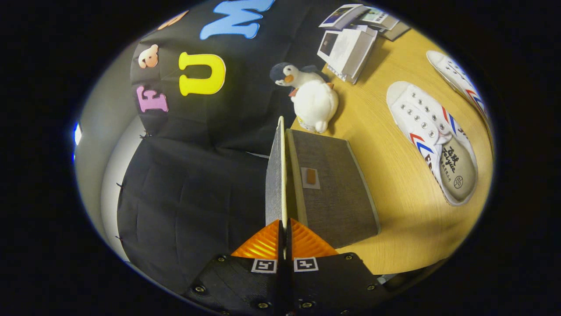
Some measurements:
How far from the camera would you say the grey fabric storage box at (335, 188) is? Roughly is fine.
23 centimetres
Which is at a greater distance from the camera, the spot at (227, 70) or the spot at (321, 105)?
The spot at (227, 70)
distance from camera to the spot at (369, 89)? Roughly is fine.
27 centimetres
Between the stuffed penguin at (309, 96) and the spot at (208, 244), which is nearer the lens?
The stuffed penguin at (309, 96)
